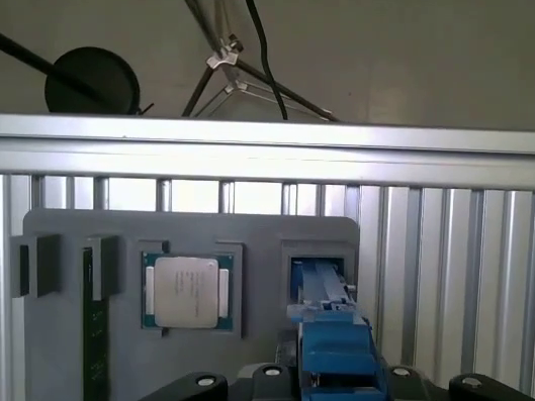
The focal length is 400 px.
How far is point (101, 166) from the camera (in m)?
0.246
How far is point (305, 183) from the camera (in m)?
0.253
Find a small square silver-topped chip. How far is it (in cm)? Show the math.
Location: (186, 282)
Edges: (186, 257), (186, 327)
Size in the image = 327 - 257 = 70 px
Actual size: about 4.2 cm
Depth = focal length * actual size / size in the image = 400 * 4.2 / 70 = 24.0 cm
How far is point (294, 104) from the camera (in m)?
1.043
